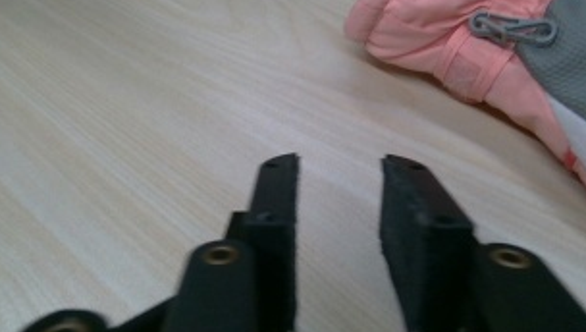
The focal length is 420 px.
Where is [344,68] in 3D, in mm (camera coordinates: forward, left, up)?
(189, -23, 44)

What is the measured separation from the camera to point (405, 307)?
0.085m

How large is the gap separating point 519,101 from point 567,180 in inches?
1.40

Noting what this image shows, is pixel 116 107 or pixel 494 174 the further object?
pixel 116 107

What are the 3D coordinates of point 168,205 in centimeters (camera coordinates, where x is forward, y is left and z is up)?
(16.8, 4.9, -1.6)

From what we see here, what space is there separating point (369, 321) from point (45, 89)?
186 mm

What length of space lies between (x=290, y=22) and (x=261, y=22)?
0.015 meters

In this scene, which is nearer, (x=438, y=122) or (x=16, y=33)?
(x=438, y=122)

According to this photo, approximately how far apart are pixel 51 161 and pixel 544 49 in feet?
0.655

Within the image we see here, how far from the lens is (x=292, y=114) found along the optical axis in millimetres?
181

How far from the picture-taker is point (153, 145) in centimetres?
18.3

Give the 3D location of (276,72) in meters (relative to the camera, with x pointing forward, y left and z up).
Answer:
(0.193, 0.007, 0.043)

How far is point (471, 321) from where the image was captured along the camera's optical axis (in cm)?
7.2

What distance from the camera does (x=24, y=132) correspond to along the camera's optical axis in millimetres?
196

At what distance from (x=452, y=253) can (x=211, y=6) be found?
0.191m

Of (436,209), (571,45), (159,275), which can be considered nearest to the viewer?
(436,209)

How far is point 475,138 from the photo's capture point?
0.540ft

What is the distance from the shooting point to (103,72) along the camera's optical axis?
0.208m

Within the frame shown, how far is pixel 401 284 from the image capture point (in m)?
0.088

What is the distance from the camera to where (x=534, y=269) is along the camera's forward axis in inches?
2.61

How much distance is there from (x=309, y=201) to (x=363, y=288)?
38 mm

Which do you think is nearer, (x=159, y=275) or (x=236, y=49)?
(x=159, y=275)

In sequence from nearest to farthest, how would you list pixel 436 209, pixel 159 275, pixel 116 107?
pixel 436 209
pixel 159 275
pixel 116 107
